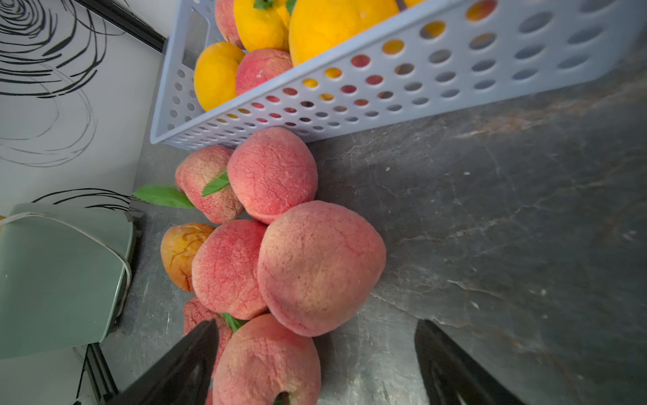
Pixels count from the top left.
Moving left or right — which one takes the gripper away from the pink peach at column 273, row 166? Return JSON. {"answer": "right"}
Along the image's horizontal axis, which side of the light blue basket at column 542, row 45 do the jaws fall on? Return JSON. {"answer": "left"}
If the gripper picked up the light blue basket at column 542, row 45, would it bring it closer to the camera or farther from the camera to place it at the pink peach? Return JSON. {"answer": "farther"}
The pink peach won't move. To reach it, does the light blue basket at column 542, row 45 go up or down in the image? Return JSON. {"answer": "down"}
